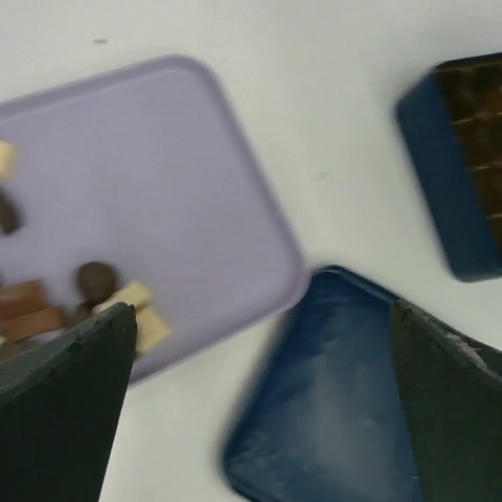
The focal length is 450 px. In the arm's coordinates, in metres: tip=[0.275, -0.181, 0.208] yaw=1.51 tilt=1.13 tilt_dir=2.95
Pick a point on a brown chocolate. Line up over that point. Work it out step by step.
Brown chocolate: at (14, 300)
Spot straight below the gripper: (194, 336)
Offset right in the image ≈ -0.118 m
Offset up in the image ≈ 0.021 m
Image right, in the arm's axes = (cos(yaw), sin(yaw)) = (cos(1.51), sin(1.51)) = (0.061, 0.998)
Image up, in the arm's axes = (-sin(yaw), cos(yaw)) = (-0.998, 0.061)
Move = offset right · image right + offset up · image up = -0.118 · (0.061, 0.998) + 0.021 · (-0.998, 0.061) = (-0.028, -0.116) m
Target = tip + move = (0.275, -0.181) + (-0.028, -0.116) = (0.247, -0.297) m
Distance to move = √((-0.028)² + (-0.116)²) = 0.119 m
Lined up before the move (within 0.02 m)? 0.119 ≥ 0.02, so no
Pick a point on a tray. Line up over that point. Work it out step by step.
Tray: at (137, 187)
Spot straight below the gripper: (194, 336)
Offset right in the image ≈ -0.046 m
Offset up in the image ≈ 0.109 m
Image right, in the arm's axes = (cos(yaw), sin(yaw)) = (cos(1.51), sin(1.51)) = (0.061, 0.998)
Image up, in the arm's axes = (-sin(yaw), cos(yaw)) = (-0.998, 0.061)
Move = offset right · image right + offset up · image up = -0.046 · (0.061, 0.998) + 0.109 · (-0.998, 0.061) = (-0.112, -0.039) m
Target = tip + move = (0.275, -0.181) + (-0.112, -0.039) = (0.163, -0.220) m
Distance to move = √((-0.112)² + (-0.039)²) = 0.119 m
Lined up before the move (within 0.02 m)? 0.119 ≥ 0.02, so no
